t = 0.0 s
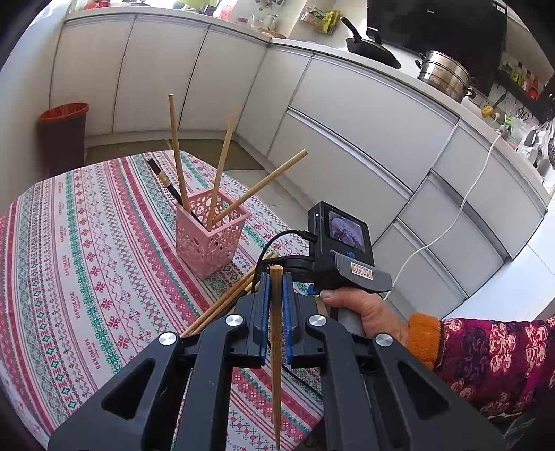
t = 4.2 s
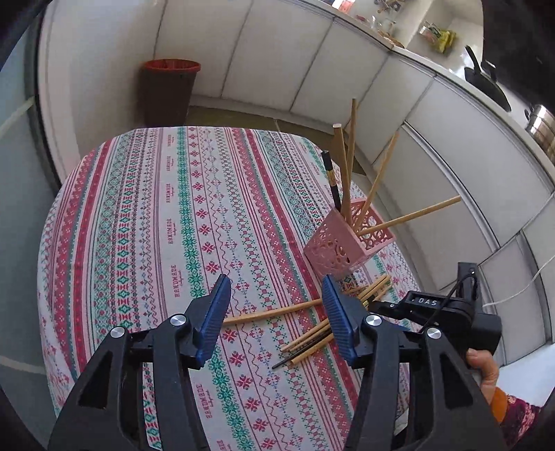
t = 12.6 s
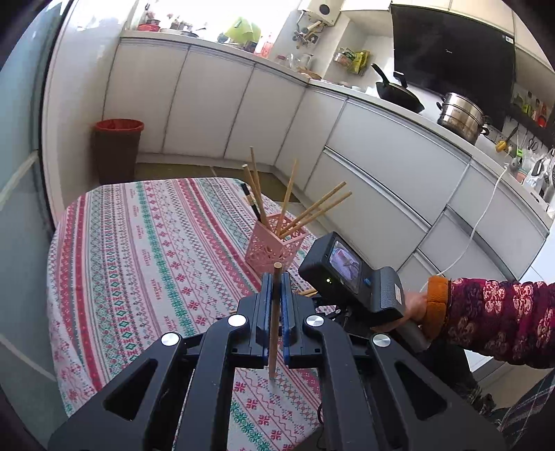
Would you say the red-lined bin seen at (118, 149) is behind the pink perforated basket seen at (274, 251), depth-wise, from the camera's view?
yes
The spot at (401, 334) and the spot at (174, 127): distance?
128.5 centimeters
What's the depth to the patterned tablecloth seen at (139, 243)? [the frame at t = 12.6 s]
Roughly 34.3 centimeters.
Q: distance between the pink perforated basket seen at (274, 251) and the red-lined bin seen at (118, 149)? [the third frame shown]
85.0 centimeters or so.
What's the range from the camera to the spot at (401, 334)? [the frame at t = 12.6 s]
Roughly 20.4 centimeters from the viewpoint.
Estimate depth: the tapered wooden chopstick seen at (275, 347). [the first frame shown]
About 11.7 centimeters from the camera.
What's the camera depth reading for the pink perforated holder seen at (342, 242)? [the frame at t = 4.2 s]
Maybe 24.7 centimeters.
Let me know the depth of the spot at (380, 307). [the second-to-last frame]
It's about 22.5 centimeters away.
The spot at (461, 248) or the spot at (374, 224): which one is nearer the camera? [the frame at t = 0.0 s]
The spot at (461, 248) is closest.
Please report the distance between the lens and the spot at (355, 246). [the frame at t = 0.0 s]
Looks like 24.6 centimeters.
